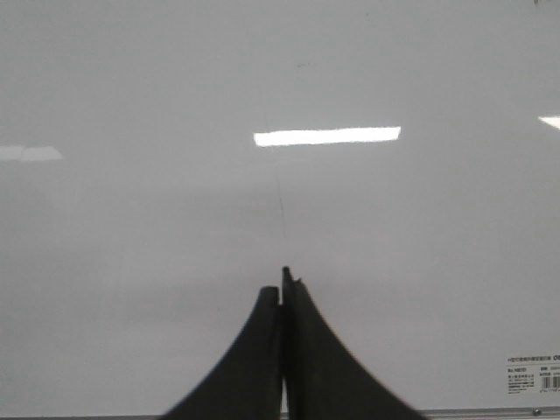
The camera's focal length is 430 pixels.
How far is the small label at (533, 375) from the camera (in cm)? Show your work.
Actual size ≈ 2.4 cm
Edge pixels: (532, 356), (534, 391)
Size in the image = √((534 − 532)² + (391 − 356)²) = 35 px
Depth = focal length × actual size ÷ size in the image = 430 × 2.4 ÷ 35 = 29.5 cm
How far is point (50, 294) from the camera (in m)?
0.315
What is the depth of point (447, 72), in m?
0.292
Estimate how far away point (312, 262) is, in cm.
30.0
